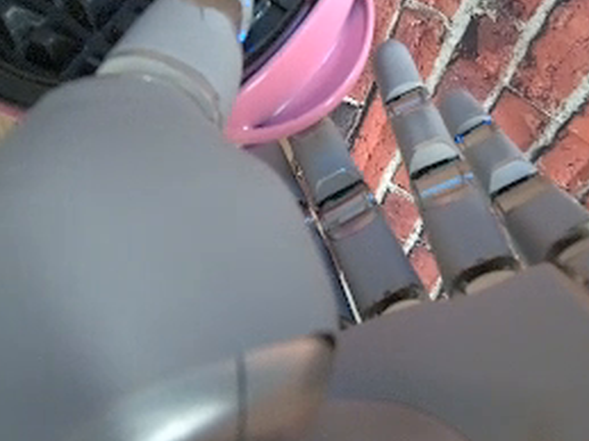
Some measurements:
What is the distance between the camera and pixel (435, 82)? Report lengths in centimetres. 59.5
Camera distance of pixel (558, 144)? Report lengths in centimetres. 53.9
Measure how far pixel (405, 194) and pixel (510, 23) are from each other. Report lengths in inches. 10.9
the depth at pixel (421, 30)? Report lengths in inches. 22.2
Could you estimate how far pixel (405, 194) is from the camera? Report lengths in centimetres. 71.5
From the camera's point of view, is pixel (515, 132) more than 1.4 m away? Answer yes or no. No.
